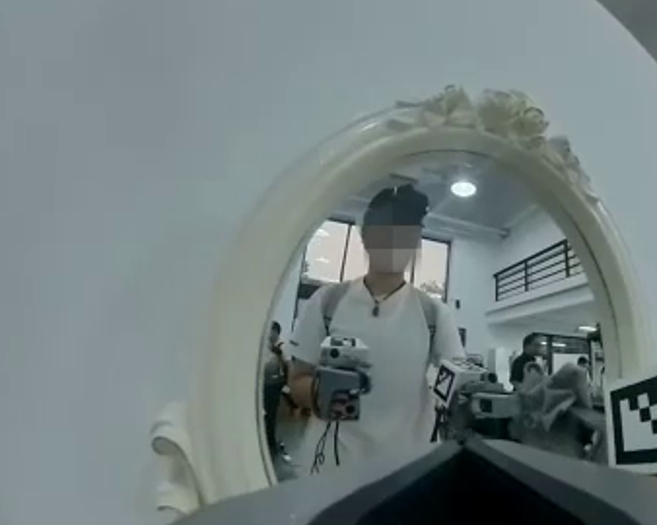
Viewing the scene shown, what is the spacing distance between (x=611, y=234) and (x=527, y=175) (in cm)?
14.8

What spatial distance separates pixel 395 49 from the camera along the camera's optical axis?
0.359 meters

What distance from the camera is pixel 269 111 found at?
1.045 feet

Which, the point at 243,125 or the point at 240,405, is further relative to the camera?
the point at 243,125

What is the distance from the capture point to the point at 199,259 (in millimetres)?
274

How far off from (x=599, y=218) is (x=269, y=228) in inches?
16.03

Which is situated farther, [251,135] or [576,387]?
[251,135]

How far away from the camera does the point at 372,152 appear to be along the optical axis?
29.9 centimetres

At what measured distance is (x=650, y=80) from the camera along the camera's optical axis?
0.501 metres

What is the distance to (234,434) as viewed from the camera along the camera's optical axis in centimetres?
23.3

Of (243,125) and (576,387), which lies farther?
(243,125)

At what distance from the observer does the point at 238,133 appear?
31.0 centimetres

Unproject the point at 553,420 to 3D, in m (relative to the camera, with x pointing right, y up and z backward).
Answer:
(0.212, -0.161, -0.205)

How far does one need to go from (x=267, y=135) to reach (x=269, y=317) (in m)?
0.179

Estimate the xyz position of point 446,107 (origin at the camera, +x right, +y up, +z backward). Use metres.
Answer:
(0.121, 0.183, -0.305)

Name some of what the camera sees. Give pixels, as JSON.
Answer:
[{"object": "mirror", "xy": [242, 370]}]

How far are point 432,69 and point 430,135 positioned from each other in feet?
0.411

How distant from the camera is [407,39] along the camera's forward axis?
36.8cm
